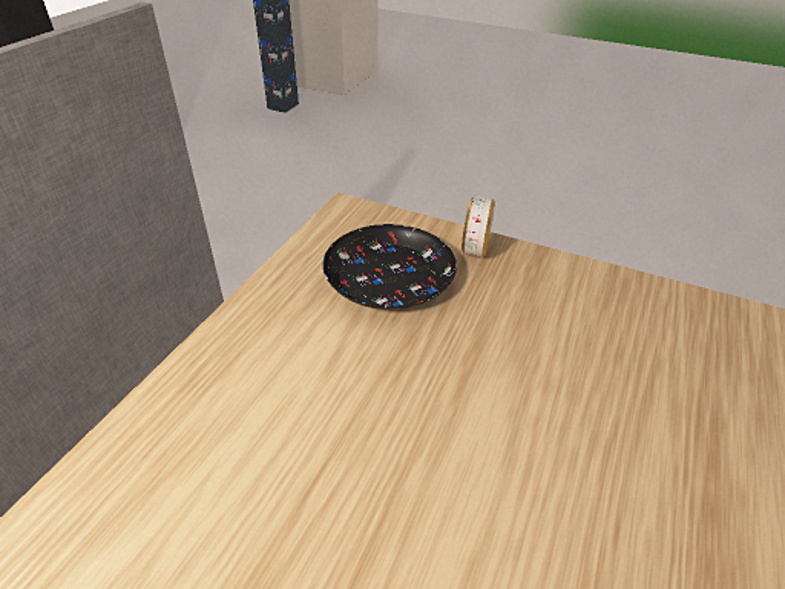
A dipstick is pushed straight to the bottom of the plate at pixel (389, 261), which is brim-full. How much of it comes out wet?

roughly 23 mm

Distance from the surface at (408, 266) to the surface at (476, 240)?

roughly 103 mm

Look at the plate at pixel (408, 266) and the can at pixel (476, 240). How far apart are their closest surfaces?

roughly 16 mm

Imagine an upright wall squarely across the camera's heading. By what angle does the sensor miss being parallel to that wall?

roughly 41 degrees

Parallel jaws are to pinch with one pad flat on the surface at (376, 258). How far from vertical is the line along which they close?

roughly 0 degrees

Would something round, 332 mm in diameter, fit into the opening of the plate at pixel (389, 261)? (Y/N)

N

